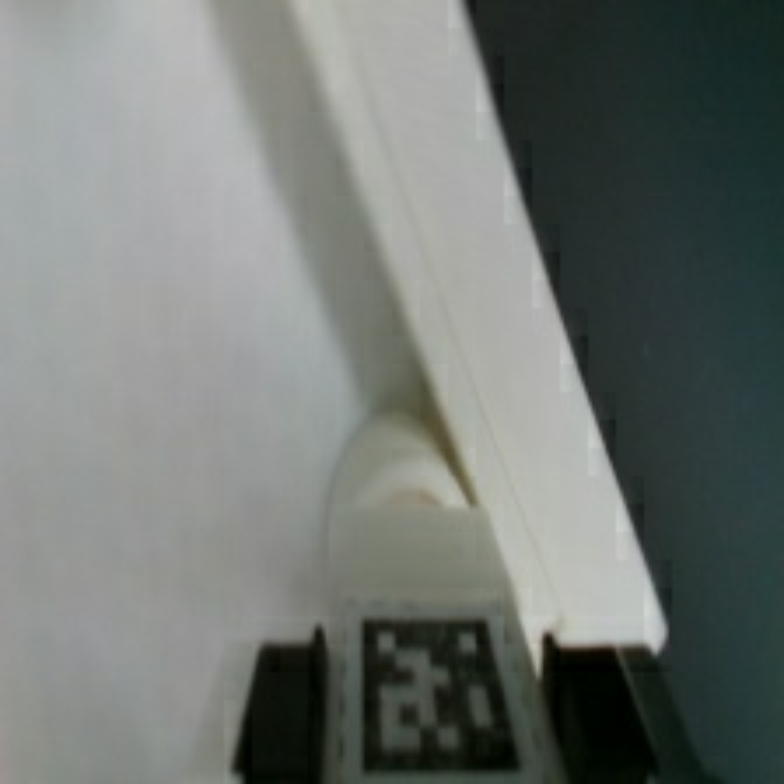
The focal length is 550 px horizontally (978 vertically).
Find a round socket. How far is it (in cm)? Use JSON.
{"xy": [407, 474], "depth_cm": 12.9}
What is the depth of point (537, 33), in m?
0.142
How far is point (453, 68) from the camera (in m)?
0.111
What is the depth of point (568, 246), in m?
0.149
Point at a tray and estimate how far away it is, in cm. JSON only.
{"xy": [141, 386], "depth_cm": 13.0}
